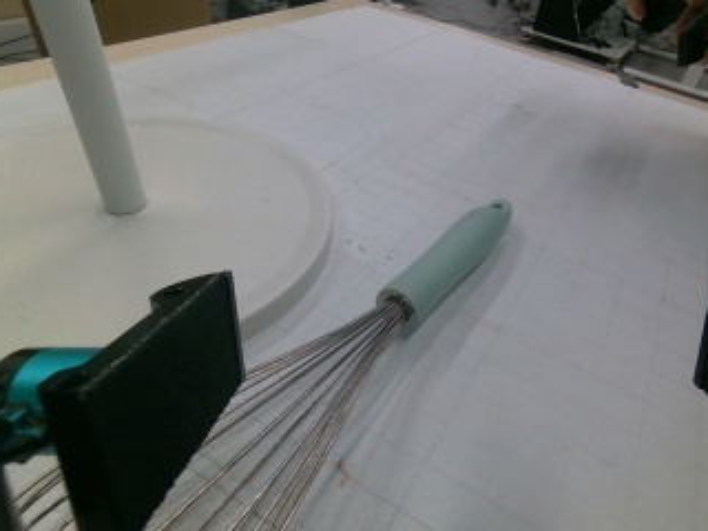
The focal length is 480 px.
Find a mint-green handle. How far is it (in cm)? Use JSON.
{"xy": [421, 286], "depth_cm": 21.1}
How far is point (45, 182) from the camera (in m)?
0.25
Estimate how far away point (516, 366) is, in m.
0.22
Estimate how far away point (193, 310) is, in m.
0.08
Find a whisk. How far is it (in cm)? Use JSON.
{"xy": [277, 428], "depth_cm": 17.6}
